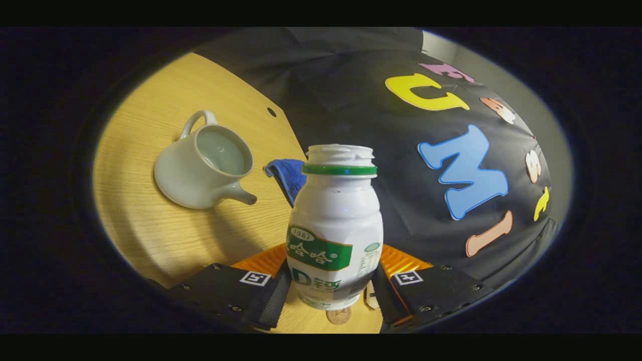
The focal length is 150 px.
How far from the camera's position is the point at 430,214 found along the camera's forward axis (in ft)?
1.324

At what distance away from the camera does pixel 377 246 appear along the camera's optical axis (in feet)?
0.275

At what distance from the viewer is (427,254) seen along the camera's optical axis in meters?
0.404

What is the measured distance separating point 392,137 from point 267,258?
1.669 ft

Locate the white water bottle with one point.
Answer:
(336,220)

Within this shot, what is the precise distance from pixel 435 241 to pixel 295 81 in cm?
96.0

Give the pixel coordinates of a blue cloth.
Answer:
(288, 175)

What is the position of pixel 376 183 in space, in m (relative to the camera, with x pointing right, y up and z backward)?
(0.174, 0.033, -0.454)

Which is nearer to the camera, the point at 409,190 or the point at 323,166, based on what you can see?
the point at 323,166

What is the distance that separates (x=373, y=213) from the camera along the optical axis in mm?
82

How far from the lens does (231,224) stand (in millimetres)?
153

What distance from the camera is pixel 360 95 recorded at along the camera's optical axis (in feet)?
1.474

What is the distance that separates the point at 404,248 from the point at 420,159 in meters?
0.349

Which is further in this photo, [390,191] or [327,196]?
[390,191]

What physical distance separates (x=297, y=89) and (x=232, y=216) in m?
0.671

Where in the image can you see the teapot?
(203, 168)

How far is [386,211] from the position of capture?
1.468 feet

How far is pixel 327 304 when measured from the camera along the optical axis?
0.090 metres

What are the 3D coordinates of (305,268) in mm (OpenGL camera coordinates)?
(-10, -54, -83)

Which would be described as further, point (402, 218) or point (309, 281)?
point (402, 218)
